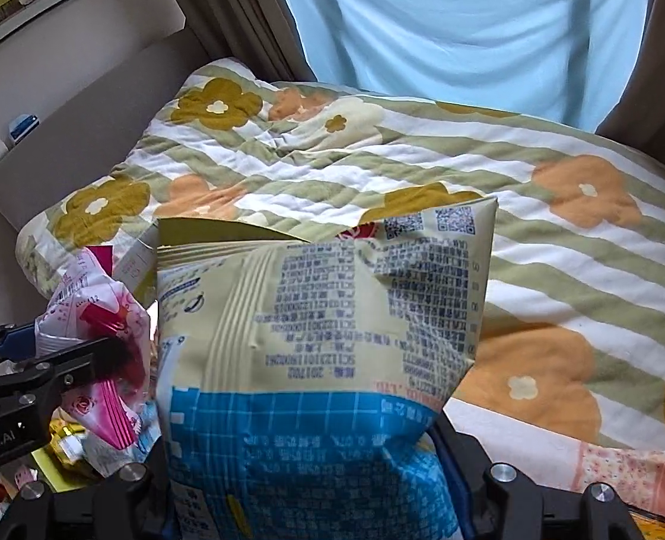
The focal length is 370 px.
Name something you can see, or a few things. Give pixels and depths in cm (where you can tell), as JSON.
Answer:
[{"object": "patterned cloth", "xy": [635, 466]}, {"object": "cream-and-blue snack bag", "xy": [314, 377], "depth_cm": 6.5}]

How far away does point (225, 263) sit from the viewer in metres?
0.086

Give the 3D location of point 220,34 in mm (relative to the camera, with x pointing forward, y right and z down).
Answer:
(1265, -455, -1020)

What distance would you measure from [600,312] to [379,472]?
65.9 cm

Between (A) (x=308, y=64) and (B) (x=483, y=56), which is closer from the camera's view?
(B) (x=483, y=56)

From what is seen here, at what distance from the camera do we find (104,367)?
14.4 centimetres

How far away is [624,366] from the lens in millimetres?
443

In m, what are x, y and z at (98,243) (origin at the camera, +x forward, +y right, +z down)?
(0.822, -0.617, -0.084)

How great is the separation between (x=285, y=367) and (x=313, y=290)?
17 millimetres

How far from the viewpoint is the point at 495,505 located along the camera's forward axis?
0.205ft

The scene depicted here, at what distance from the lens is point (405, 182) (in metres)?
0.847

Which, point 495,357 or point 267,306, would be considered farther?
point 495,357

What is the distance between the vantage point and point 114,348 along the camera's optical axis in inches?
5.84

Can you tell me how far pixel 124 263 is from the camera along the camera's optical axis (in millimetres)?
376

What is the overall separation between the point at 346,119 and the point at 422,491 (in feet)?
3.486

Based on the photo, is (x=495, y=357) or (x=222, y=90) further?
(x=222, y=90)

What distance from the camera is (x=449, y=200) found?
0.767 metres

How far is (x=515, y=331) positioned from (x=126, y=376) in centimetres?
56.0
